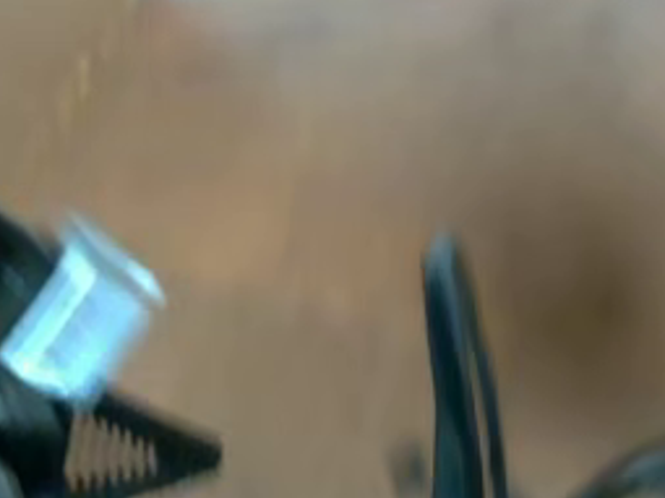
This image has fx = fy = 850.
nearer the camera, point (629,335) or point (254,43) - Point (629,335).
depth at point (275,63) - 81.3 centimeters.
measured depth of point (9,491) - 24.9 centimeters.
